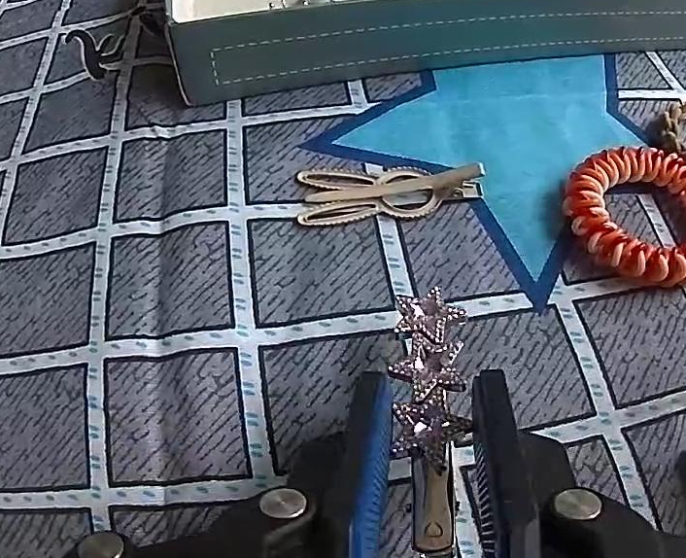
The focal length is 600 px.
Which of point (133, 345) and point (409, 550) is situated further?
point (133, 345)

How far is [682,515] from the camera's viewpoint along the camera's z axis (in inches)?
4.90

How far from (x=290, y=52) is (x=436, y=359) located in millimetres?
114

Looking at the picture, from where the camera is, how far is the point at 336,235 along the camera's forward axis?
0.563 feet

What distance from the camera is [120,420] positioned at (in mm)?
143

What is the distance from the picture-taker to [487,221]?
6.82 inches

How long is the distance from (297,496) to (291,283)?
0.290 feet

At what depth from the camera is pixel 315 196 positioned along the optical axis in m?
0.177

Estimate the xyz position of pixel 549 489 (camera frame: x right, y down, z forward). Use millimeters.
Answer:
(29, 31, 80)

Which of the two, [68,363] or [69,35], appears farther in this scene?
[69,35]

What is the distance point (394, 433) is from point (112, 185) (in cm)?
12.1

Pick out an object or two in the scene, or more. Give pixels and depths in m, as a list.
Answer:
- rhinestone star hair clip (428, 388): 0.128 m
- checked tablecloth (39, 271): 0.169 m

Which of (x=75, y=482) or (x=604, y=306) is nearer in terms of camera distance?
(x=75, y=482)

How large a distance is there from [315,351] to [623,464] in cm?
8.3

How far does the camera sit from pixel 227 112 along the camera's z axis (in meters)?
0.200

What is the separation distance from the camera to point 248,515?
0.078 meters

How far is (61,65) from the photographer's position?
221 mm

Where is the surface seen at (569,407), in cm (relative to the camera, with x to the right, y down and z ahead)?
(5.6, 3.3, 14.2)
